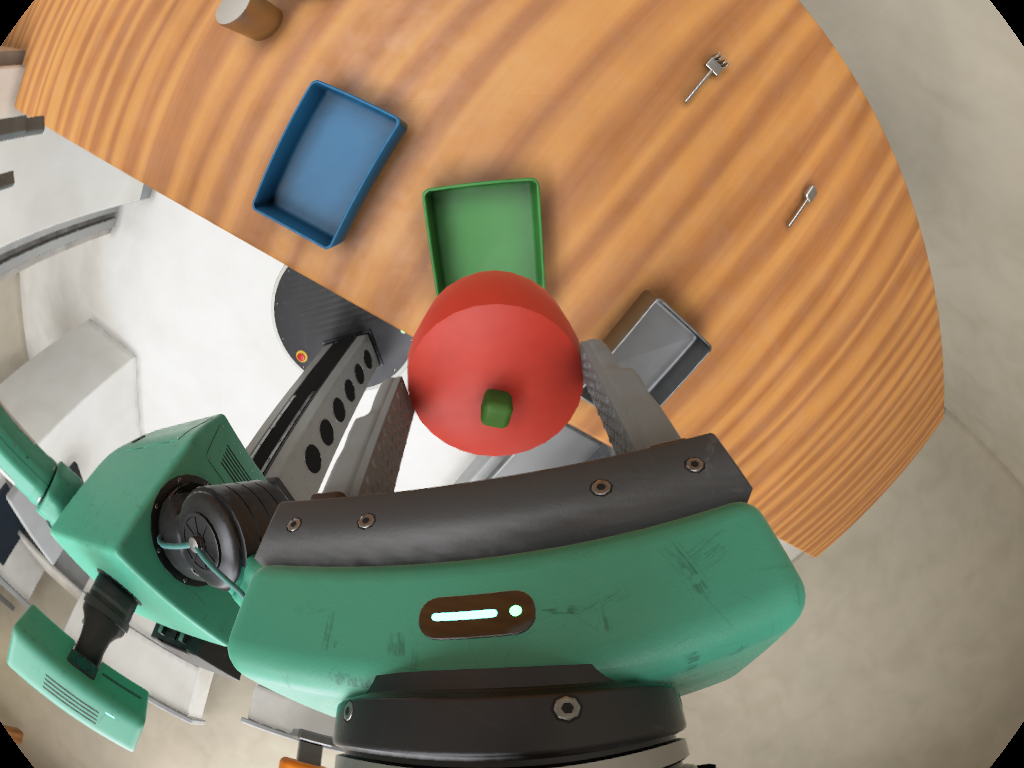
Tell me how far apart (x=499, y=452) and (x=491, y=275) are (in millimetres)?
88

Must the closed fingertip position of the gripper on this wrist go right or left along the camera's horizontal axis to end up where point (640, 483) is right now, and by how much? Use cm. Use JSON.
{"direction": "right", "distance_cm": 3.4}

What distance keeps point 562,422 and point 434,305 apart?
0.083m

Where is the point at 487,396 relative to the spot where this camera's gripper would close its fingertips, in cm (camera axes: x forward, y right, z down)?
(-1.6, -0.2, 0.8)

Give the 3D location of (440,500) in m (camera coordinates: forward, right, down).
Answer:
(0.075, -0.015, 0.025)

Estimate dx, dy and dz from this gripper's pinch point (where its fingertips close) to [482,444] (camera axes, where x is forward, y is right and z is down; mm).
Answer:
(9, -6, 32)

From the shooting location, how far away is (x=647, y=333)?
1.808 feet

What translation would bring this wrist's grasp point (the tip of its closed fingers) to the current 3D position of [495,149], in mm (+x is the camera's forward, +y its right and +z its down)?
(243, -13, -298)

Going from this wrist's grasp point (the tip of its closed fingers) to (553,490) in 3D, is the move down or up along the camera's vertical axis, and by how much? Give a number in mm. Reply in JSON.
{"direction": "down", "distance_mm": 24}

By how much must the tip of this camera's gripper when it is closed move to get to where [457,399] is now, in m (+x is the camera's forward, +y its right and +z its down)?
(-0.007, -0.015, 0.010)

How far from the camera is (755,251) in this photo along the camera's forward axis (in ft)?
1.598

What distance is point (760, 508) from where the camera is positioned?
2.787ft

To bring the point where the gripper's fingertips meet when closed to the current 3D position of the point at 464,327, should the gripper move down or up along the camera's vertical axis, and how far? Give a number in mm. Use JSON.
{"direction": "up", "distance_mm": 20}

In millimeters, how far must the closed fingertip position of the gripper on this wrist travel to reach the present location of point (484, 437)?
28

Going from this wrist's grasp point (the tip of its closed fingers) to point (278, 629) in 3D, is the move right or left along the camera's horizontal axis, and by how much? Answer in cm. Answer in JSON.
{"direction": "left", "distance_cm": 3.5}

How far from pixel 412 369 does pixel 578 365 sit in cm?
7.3

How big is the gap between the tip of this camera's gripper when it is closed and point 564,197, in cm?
38.1

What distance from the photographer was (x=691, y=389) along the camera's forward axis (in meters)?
0.617

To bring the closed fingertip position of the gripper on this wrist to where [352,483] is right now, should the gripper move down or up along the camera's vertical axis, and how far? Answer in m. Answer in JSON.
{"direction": "down", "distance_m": 0.033}

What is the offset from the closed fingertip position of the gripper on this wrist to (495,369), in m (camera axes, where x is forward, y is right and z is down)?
(-0.013, 0.001, -0.003)
